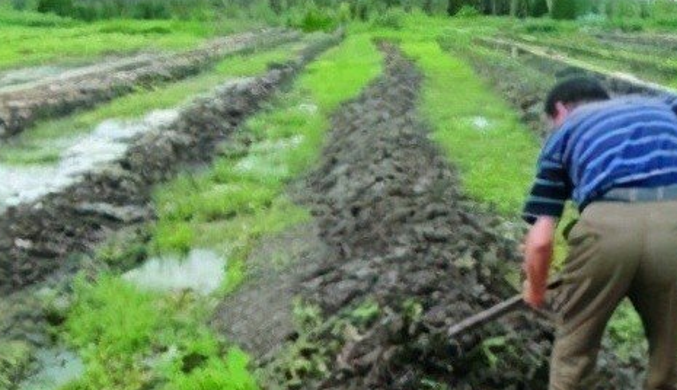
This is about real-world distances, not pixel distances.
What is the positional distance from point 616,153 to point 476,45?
2872 centimetres

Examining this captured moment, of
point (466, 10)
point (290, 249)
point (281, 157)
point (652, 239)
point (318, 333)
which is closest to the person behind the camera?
point (652, 239)

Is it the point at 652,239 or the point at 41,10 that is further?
the point at 41,10

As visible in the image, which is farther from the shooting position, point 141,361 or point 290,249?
point 290,249

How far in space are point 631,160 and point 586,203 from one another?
226 millimetres

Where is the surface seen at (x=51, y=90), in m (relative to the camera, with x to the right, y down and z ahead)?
(-5.17, -1.87, 16.83)

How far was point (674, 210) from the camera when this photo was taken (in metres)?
3.02

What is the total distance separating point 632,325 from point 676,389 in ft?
6.61

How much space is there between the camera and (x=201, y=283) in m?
6.72

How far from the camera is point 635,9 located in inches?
2249

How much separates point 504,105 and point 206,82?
771 cm

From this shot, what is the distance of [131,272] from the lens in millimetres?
7096

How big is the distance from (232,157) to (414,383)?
822 centimetres

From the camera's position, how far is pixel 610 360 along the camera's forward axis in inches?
177

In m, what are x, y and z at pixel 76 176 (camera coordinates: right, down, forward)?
(-2.98, -0.20, 10.56)

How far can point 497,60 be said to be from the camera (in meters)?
23.0

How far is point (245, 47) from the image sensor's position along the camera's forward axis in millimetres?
30965

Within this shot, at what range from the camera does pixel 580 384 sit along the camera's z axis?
3.32m

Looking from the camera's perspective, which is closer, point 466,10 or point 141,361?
point 141,361

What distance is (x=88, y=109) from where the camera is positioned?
16356 millimetres

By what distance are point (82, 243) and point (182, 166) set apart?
3.63m

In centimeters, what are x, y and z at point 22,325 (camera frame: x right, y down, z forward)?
(-201, 84, 588)

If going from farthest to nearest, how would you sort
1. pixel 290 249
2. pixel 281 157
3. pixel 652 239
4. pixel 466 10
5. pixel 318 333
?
pixel 466 10
pixel 281 157
pixel 290 249
pixel 318 333
pixel 652 239
